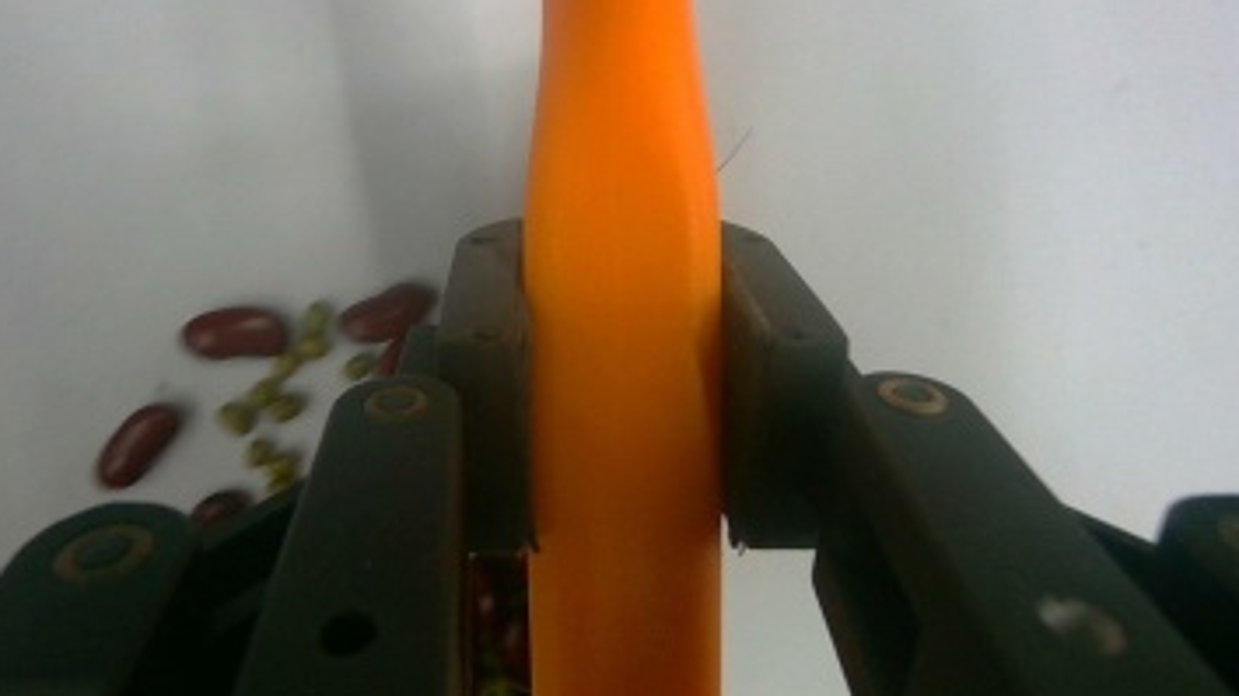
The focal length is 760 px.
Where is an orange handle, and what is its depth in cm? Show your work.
Position in the image: (621, 187)
Endpoints: (526, 293), (719, 293)
Apparent span = 719 - 526 = 193 px
True span ≈ 1.9 cm
Distance from the camera = focal length * true span / apparent span = 760 * 1.9 / 193 = 7.5 cm
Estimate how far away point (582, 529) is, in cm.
7.2
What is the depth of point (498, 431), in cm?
6.9
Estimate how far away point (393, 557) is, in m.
0.049
